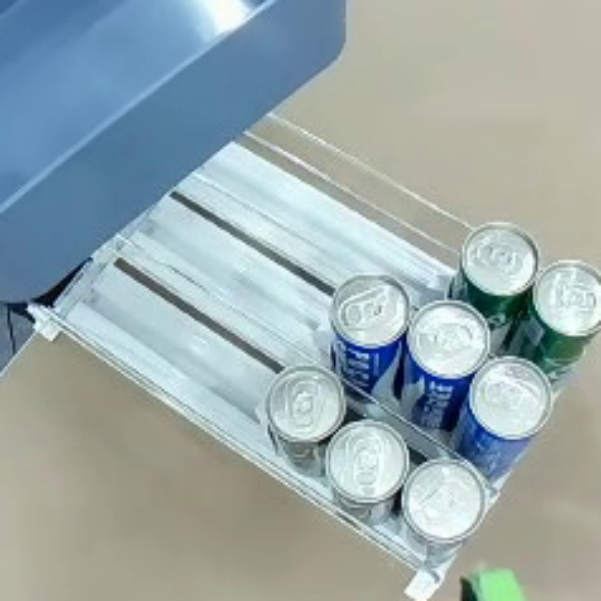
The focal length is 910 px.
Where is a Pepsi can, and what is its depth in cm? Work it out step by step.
Pixel: (369, 304)
Endpoints: (334, 334), (405, 334)
Span in the image = 405 − 334 = 71 px
Physical span ≈ 4.4 cm
Distance = focal length × physical span / span in the image = 910 × 4.4 / 71 = 56.4 cm
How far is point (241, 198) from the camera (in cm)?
75.8
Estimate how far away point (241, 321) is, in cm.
72.0
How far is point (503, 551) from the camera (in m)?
0.632
